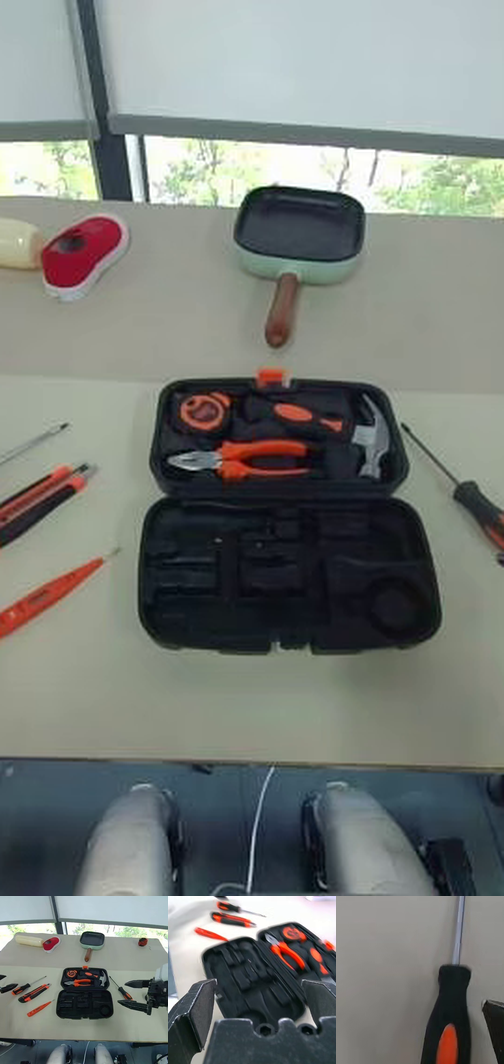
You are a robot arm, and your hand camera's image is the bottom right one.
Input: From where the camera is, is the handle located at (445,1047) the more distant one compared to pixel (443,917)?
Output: no
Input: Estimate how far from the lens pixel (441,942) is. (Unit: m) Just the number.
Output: 0.172
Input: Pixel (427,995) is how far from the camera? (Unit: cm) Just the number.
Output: 15.5
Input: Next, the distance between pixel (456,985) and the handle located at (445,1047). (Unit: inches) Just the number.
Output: 1.4
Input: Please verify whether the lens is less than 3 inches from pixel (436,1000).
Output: no
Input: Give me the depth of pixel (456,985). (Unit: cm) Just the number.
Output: 14.6
